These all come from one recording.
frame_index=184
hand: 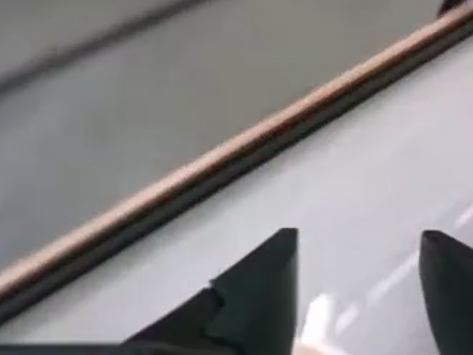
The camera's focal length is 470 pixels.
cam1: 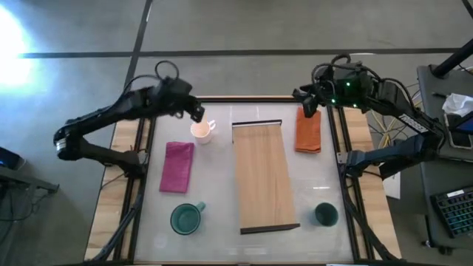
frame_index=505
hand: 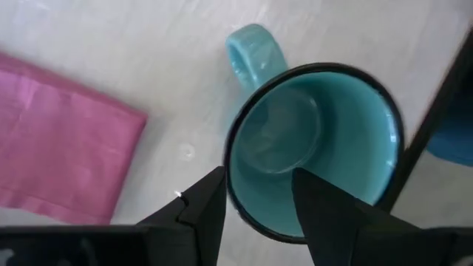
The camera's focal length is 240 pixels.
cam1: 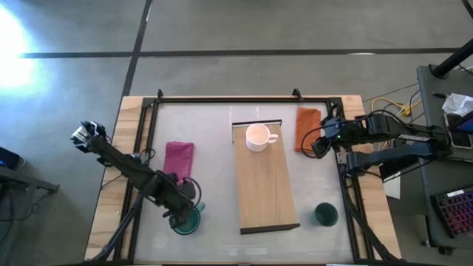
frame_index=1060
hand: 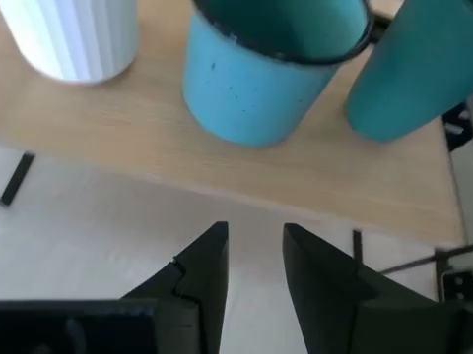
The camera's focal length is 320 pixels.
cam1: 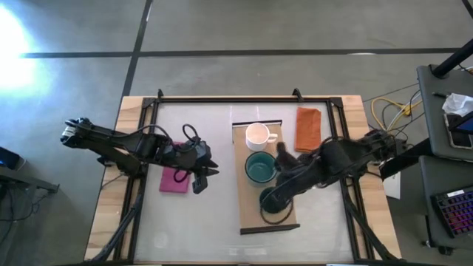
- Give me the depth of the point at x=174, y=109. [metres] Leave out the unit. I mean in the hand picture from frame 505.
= 0.22
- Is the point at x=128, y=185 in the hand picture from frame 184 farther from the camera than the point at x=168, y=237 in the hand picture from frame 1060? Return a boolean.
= true
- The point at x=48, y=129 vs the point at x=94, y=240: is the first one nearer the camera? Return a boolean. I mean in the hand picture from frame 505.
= false
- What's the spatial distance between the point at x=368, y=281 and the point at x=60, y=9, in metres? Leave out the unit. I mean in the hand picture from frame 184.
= 1.65
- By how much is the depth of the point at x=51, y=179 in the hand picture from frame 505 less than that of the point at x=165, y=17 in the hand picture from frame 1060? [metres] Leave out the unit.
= 0.09
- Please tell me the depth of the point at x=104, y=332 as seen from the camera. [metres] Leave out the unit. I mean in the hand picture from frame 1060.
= 0.04
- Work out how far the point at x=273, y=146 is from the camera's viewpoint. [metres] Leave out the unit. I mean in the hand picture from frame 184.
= 0.45
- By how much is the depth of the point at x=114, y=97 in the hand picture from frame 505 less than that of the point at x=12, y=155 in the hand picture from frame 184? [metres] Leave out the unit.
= 1.23
